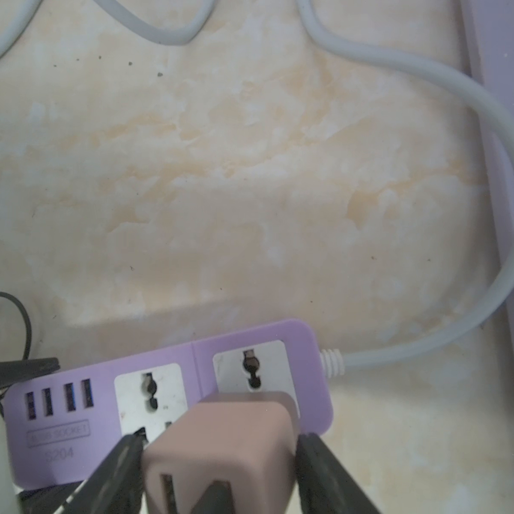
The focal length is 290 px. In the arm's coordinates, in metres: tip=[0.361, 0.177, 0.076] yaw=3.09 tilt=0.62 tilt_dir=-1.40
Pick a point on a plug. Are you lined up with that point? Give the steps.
Plug: pixel (226, 427)
Where the gripper would land, going straight down: (221, 428)
Error right in the picture ≈ 0.003 m
Error up in the picture ≈ 0.004 m
Picture right, in the arm's axes = (cos(yaw), sin(yaw)) = (cos(3.09), sin(3.09)) = (-0.999, 0.052)
Picture up, in the arm's axes = (-sin(yaw), cos(yaw)) = (-0.052, -0.999)
Move = error right × picture right + error up × picture up = 0.003 × (-0.999, 0.052) + 0.004 × (-0.052, -0.999) = (-0.003, -0.004) m
New position = tip + move = (0.361, 0.177) + (-0.003, -0.004) = (0.358, 0.173) m
Length of the move = √((-0.003)² + (-0.004)²) = 0.005 m
Lined up (within 0.02 m)? 0.005 < 0.02, so yes
